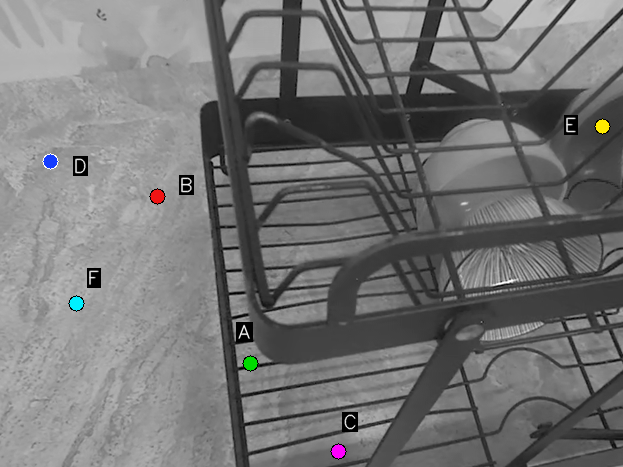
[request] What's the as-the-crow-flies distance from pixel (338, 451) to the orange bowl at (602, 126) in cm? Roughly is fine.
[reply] 31 centimetres
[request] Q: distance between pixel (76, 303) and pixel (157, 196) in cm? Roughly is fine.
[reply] 10 centimetres
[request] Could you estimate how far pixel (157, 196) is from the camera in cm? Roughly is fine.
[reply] 48 centimetres
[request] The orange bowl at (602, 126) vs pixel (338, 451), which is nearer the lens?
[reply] pixel (338, 451)
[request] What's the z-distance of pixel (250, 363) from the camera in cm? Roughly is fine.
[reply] 40 centimetres
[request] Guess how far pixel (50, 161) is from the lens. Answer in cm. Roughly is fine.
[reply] 49 centimetres
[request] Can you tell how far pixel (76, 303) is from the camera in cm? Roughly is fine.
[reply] 42 centimetres
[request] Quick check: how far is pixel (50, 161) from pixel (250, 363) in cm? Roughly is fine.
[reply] 22 centimetres
